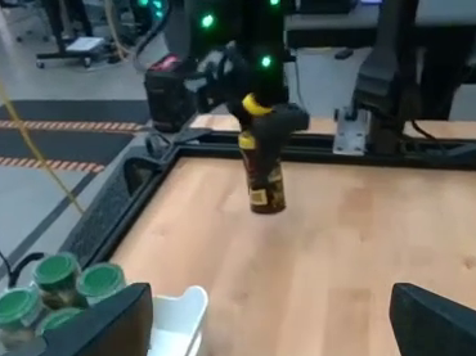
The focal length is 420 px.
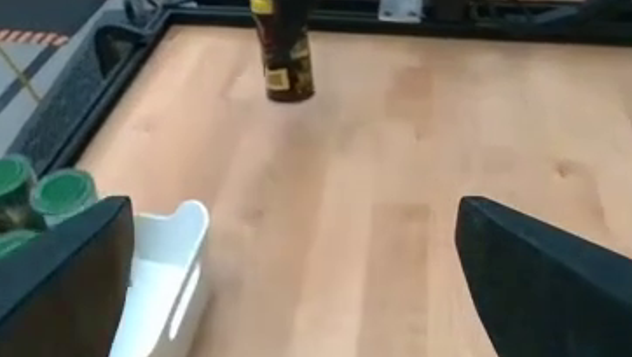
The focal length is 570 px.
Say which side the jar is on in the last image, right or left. Left.
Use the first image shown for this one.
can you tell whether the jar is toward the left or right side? Left.
